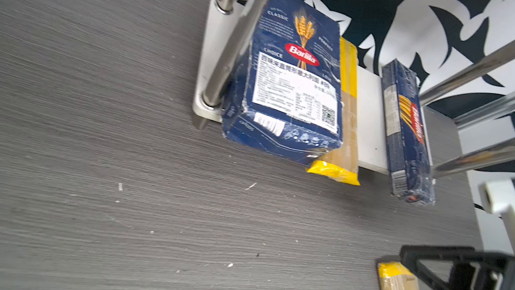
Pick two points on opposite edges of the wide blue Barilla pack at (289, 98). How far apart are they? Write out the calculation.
Actual span ≈ 21.1 cm
Endpoints: (271, 153), (320, 12)
Apparent span = √((320 − 271)² + (153 − 12)²) = 149 px
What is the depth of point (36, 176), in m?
0.277
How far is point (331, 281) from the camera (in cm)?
40.6
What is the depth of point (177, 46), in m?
0.401
